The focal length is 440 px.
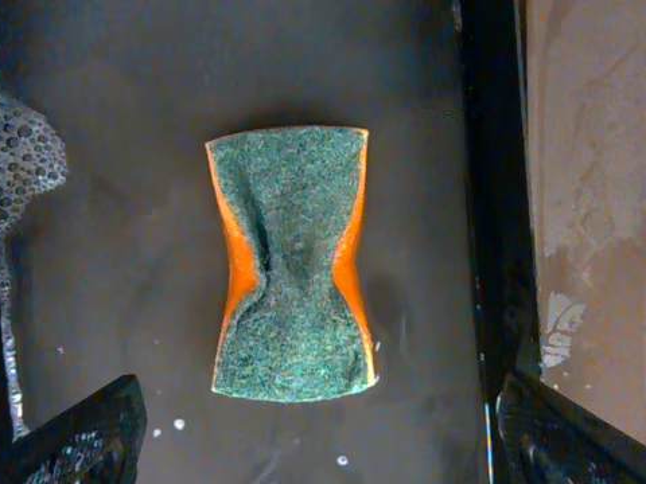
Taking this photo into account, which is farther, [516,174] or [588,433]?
[516,174]

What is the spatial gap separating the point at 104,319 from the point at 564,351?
17.8cm

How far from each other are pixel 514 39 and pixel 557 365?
123mm

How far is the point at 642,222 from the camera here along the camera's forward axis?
0.171m

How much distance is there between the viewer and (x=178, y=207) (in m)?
0.163

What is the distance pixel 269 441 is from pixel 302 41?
15.2 centimetres

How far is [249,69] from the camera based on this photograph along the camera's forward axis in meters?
0.163

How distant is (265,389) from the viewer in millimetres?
142

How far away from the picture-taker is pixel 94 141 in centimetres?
16.2

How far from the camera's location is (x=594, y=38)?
16.9cm

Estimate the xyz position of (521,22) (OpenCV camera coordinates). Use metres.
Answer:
(0.076, -0.084, 0.166)

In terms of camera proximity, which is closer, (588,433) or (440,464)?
(588,433)

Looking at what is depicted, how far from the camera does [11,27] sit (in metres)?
0.159

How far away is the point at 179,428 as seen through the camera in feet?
0.542

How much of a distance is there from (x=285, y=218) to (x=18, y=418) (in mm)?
124

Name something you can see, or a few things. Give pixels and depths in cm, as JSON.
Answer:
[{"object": "sponge", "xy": [295, 262], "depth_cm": 14.2}]

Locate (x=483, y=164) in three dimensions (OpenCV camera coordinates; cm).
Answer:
(5.9, -2.8, 16.0)
